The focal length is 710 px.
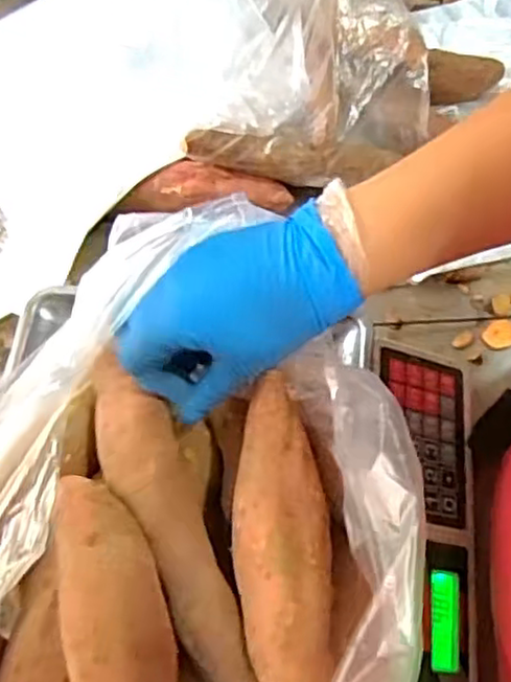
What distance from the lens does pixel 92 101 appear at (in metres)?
0.667

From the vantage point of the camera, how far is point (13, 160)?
670 mm

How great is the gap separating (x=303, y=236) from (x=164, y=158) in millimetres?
314

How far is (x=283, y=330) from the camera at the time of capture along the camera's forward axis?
13.90 inches

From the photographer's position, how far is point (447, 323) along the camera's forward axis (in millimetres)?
577

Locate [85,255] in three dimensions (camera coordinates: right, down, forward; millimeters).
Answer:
(-148, -77, 630)

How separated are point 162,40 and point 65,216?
0.184 metres

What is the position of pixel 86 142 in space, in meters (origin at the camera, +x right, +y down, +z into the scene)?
(-0.156, -0.187, 0.663)

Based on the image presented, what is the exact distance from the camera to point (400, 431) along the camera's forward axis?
312 mm

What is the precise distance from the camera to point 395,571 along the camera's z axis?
0.270 meters

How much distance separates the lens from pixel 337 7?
1.867 feet

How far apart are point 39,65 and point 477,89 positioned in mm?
423

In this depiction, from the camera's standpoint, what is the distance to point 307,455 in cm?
37.4

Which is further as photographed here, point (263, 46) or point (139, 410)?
point (263, 46)

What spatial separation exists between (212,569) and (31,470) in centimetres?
10.0

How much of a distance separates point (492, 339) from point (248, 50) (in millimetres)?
322

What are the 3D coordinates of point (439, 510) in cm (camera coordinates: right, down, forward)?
(12.7, 11.5, 48.4)

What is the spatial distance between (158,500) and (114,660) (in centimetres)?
7.8

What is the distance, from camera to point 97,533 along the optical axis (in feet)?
1.124

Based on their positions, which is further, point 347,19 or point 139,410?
point 347,19

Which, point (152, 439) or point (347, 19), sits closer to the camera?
point (152, 439)
